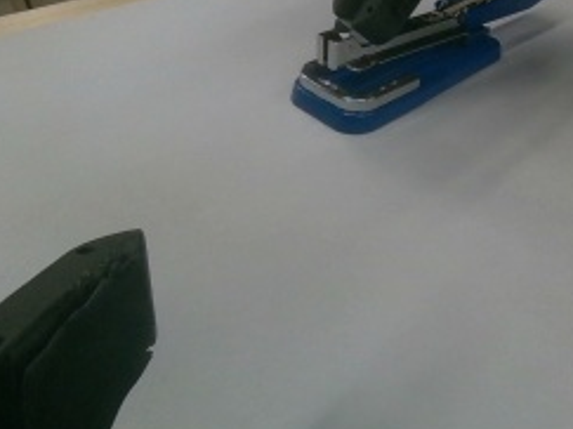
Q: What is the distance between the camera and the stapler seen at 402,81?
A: 0.261 m.
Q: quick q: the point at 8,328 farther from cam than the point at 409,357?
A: No.
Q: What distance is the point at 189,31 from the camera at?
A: 0.355 m.
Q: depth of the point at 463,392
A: 0.151 m.
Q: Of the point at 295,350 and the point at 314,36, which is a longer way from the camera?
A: The point at 314,36.
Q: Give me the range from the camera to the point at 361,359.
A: 0.162 m.
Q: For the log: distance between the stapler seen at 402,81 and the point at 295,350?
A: 0.158 m.
